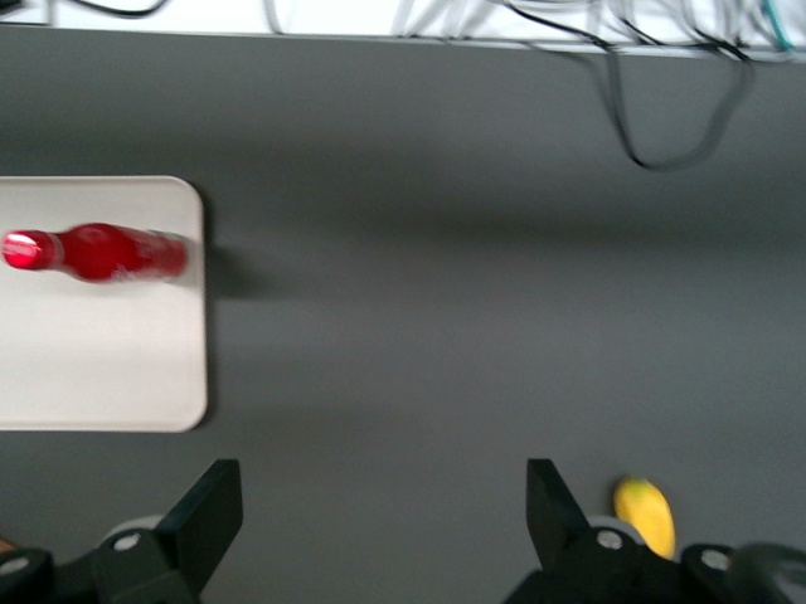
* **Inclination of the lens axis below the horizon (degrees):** 86
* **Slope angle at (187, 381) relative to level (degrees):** 2
